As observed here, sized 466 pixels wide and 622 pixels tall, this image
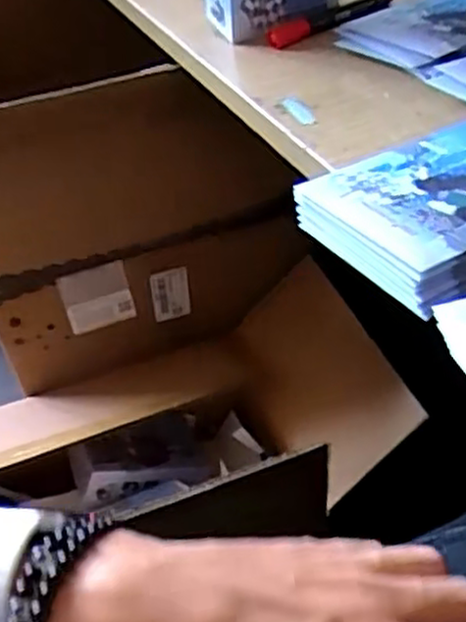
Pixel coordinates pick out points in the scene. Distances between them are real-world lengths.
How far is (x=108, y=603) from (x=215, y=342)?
69.6 centimetres

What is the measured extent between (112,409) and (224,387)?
12.8cm

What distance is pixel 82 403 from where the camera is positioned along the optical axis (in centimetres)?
88.3

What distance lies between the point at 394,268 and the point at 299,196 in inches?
3.53

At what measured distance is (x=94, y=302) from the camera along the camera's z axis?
0.878m

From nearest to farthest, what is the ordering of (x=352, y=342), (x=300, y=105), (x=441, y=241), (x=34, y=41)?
(x=441, y=241), (x=300, y=105), (x=352, y=342), (x=34, y=41)

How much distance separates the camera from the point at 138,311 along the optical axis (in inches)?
35.78

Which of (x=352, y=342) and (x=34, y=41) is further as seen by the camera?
(x=34, y=41)

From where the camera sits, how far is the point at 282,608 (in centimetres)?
27.2

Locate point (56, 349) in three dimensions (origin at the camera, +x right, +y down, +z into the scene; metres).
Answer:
(-0.213, 0.046, 0.908)

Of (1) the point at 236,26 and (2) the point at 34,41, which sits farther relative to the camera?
(2) the point at 34,41

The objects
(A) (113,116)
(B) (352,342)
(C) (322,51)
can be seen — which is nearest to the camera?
(C) (322,51)

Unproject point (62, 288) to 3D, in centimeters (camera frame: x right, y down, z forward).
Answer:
(-19.4, -2.6, 85.3)

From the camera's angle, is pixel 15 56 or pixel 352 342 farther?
pixel 15 56

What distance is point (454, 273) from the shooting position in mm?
362

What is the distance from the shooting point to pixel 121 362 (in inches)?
37.42

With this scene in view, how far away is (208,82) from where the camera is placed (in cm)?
64.6

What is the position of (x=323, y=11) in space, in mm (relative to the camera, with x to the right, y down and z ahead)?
(80, -267, 636)

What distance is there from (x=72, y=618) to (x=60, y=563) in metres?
0.020

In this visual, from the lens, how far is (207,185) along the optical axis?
31.58 inches

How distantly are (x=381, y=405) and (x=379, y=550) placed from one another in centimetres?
46.9

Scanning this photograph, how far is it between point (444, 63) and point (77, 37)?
2.136ft

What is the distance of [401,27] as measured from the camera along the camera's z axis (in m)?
0.577
